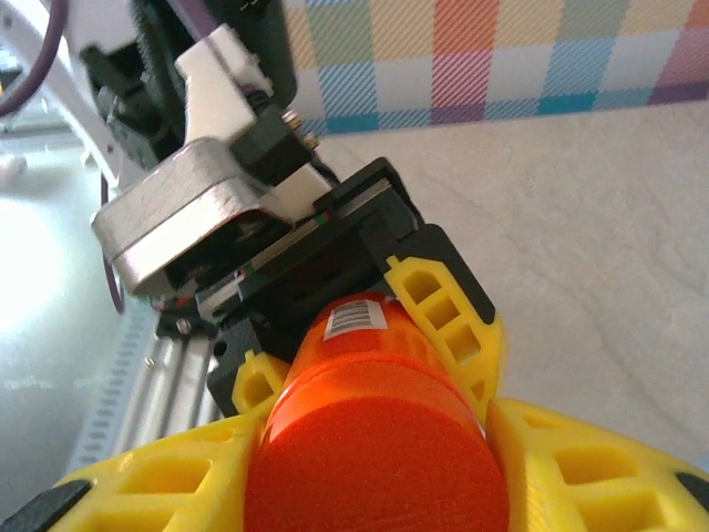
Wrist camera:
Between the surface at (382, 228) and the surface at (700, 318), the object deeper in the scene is the surface at (700, 318).
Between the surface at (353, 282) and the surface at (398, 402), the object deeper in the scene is the surface at (353, 282).
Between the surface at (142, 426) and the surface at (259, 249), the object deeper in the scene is the surface at (142, 426).
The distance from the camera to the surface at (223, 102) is 4.5 inches.
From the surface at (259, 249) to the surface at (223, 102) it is 1.8 inches.
